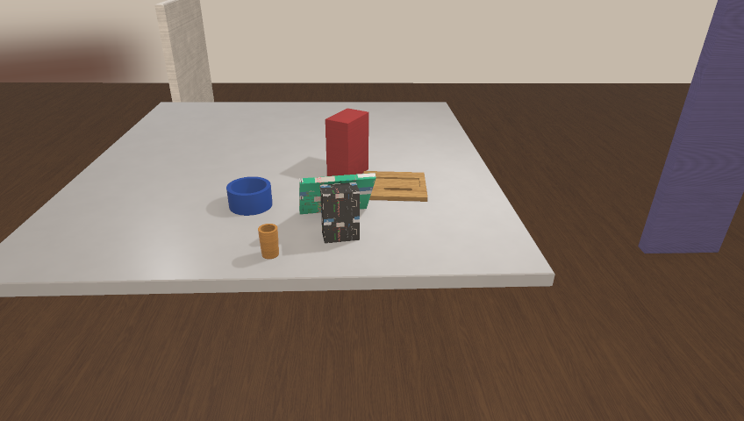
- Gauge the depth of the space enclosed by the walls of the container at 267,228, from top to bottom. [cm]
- 5.3 cm
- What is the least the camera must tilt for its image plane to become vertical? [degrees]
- 29°
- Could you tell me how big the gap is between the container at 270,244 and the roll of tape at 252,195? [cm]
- 14.4 cm
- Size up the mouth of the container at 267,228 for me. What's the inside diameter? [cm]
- 2.6 cm
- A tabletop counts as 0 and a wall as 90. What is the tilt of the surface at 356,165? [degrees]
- 90°
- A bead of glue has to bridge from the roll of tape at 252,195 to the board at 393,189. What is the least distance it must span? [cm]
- 19.8 cm
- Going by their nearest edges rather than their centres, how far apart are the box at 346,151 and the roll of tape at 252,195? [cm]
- 16.5 cm
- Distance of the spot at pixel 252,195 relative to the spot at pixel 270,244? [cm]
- 17.9 cm
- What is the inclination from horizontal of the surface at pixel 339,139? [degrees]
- 90°
